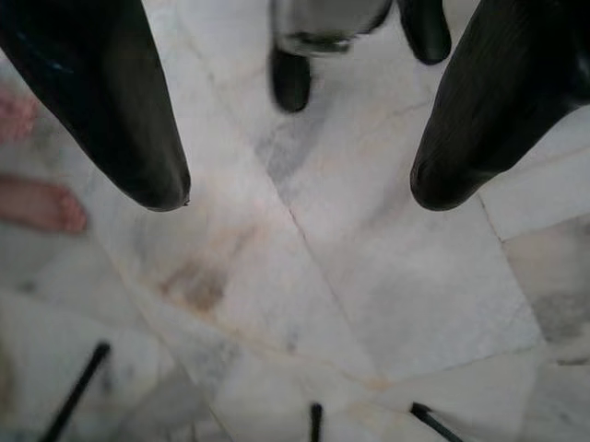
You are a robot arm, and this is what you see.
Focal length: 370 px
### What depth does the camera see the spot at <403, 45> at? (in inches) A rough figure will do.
25

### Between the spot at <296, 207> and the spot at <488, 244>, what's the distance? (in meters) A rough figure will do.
0.38

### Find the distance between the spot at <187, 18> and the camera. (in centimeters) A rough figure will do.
59

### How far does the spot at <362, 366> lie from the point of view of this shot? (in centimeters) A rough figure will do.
73

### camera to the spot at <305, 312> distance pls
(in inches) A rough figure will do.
28

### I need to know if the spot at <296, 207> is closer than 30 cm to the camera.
no

